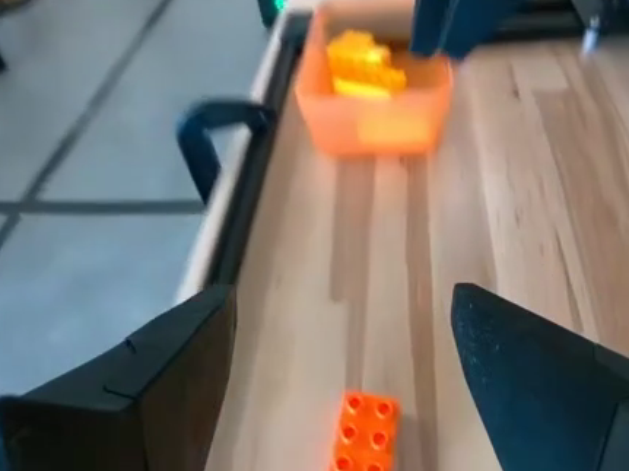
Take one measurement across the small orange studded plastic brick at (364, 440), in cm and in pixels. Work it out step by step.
True size ≈ 3.0 cm
Edges: (338, 436), (394, 445)
Size in pixels = √((394 - 338)² + (445 - 436)²) = 57 px
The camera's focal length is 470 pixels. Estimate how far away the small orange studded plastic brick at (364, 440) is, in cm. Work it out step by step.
Depth = focal length × true size / size in pixels = 470 × 3.0 / 57 = 24.7 cm
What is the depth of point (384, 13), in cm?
51.9
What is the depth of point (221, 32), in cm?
265.3
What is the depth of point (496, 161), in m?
0.396
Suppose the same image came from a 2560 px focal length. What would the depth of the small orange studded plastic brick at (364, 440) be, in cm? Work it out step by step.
Depth = focal length × true size / size in pixels = 2560 × 3.0 / 57 = 134.7 cm
